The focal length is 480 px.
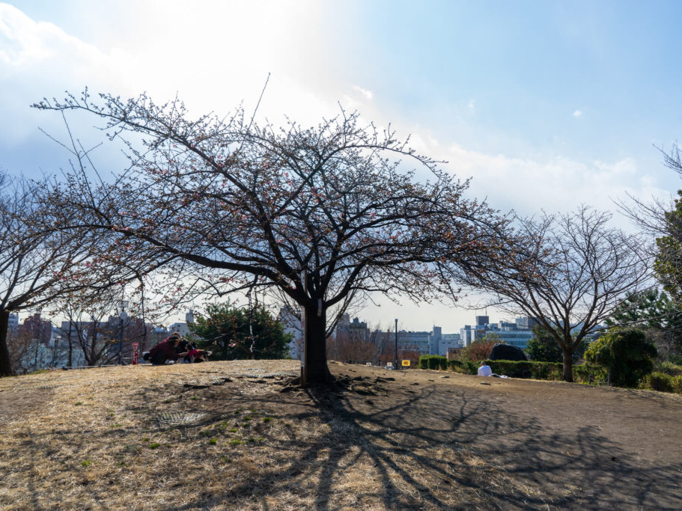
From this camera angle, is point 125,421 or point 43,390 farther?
point 43,390

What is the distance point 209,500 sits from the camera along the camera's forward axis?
14.1 feet

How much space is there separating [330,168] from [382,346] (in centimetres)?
4117

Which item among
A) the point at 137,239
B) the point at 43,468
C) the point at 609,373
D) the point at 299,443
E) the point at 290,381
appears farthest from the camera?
the point at 609,373

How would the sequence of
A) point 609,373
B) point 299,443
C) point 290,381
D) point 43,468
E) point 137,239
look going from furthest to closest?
point 609,373, point 290,381, point 137,239, point 299,443, point 43,468

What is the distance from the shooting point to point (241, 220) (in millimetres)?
7340

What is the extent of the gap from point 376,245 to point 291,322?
8287 millimetres

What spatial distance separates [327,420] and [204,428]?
171 centimetres

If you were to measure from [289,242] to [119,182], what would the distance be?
286 centimetres

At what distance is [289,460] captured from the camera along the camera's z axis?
540cm

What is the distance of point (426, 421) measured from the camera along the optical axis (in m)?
7.45

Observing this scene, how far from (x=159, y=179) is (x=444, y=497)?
18.7 feet

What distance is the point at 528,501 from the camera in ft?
15.4

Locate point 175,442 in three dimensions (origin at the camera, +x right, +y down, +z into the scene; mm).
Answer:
(-1941, 2197, 5737)

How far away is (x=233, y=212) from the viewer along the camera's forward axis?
7351 mm

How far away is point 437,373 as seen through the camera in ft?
46.1

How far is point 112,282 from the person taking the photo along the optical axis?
23.6 feet

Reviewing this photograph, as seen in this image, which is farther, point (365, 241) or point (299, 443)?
point (365, 241)

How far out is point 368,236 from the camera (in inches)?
347

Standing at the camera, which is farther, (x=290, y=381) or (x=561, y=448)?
(x=290, y=381)

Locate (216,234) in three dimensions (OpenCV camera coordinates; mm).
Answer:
(-1826, -309, 7176)

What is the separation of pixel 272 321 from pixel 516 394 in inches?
227

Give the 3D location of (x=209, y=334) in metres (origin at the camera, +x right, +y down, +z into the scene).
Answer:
(-5.34, 3.24, 19.92)
